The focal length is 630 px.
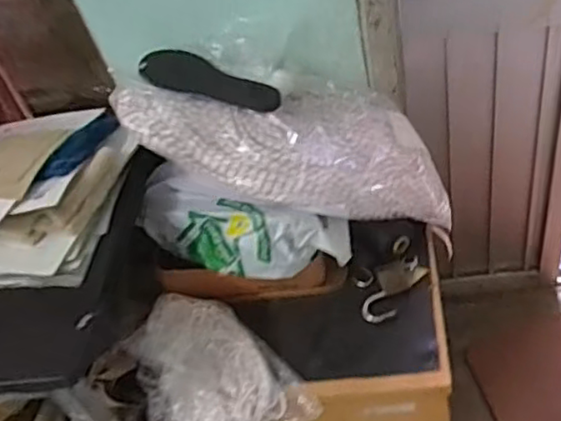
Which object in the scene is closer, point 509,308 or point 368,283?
point 368,283

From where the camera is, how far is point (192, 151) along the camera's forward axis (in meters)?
0.939

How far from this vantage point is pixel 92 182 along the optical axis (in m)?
0.957

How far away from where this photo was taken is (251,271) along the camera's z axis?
37.55 inches

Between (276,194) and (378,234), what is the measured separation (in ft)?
0.561

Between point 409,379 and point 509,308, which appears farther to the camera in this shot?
point 509,308

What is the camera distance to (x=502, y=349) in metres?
1.410

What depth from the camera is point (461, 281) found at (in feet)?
4.903

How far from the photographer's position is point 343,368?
0.910m

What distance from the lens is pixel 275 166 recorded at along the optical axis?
3.021 feet

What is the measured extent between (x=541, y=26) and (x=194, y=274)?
2.365ft

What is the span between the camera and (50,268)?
34.57 inches

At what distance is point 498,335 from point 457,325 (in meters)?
0.100

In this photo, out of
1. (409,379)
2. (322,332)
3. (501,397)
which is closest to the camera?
(409,379)

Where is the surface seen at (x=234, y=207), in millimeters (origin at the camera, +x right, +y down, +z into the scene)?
(-62, -3, 984)

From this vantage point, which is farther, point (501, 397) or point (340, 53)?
point (501, 397)

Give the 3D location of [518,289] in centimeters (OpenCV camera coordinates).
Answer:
(59.1, 19.7, 148.5)

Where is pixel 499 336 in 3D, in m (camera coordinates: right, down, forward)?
(0.520, 0.299, 1.426)

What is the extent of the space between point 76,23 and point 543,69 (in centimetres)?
81.3

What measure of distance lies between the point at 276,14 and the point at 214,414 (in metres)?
0.576

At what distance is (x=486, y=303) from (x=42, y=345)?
38.04 inches

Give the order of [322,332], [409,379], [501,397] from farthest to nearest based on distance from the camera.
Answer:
[501,397] → [322,332] → [409,379]

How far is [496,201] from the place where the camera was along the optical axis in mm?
1365
